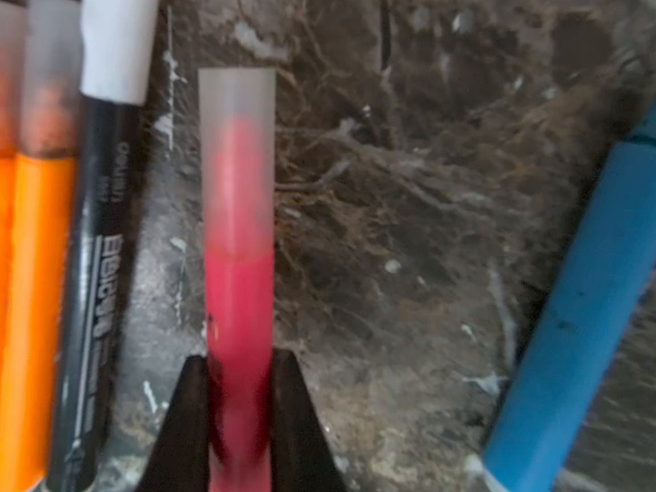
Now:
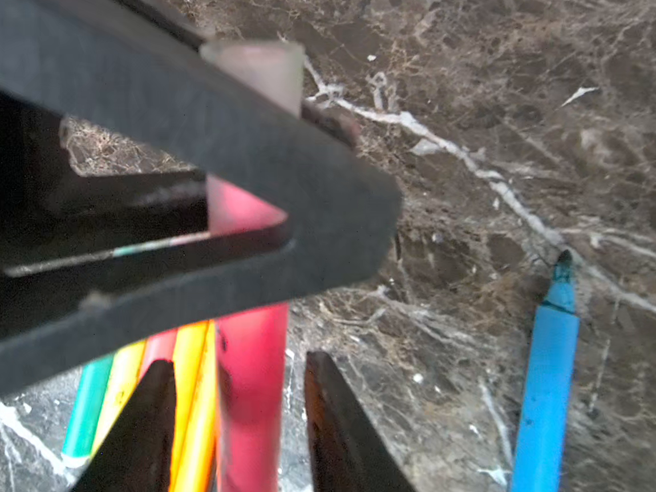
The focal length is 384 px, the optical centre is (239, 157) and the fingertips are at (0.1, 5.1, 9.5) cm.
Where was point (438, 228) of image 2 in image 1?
[467, 2]
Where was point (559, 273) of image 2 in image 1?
out of view
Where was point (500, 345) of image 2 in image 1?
[534, 209]
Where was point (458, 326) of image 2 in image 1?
[472, 182]
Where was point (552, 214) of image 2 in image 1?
out of view
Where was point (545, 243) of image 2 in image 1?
[655, 29]
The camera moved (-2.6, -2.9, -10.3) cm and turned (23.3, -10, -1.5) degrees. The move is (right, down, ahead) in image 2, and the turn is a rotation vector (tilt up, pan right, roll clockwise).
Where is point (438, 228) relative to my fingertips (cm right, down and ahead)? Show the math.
Match in image 1: (467, 2)
Lens distortion: small
With the camera's turn undone = (467, 2) rotated by (-23.3, 10, 1.5) degrees = (549, 165)
Shift in x = 549 − 438 = 111 px
Pixels from centre = 549 − 239 = 310 px
Depth = (focal length × move right − pixels from centre × move ahead) ÷ shift = (384 × (-2.6) − 310 × (-10.3)) ÷ 111 = (-998.4 − (-3193)) ÷ 111 = 2194.6 ÷ 111 = 19.8 cm
Right of the camera ≈ 10.3 cm
Down from the camera ≈ 3.4 cm
Offset = (right, down, depth) − fingertips = (10.3, 3.4, 19.8) − (0.1, 5.1, 9.5) = (10.2, -1.7, 10.3) cm
Between the fingers? no
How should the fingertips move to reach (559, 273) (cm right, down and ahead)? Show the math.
Match in image 1: out of view, so can't triangulate
Estimated depth ≈ 17.1 cm
Right of the camera ≈ 14.3 cm
Down from the camera ≈ 4.8 cm
Offset = (right, down, depth) − fingertips = (14.3, 4.8, 17.1) − (0.1, 5.1, 9.5) = (14.2, -0.3, 7.6) cm
Between the fingers? no
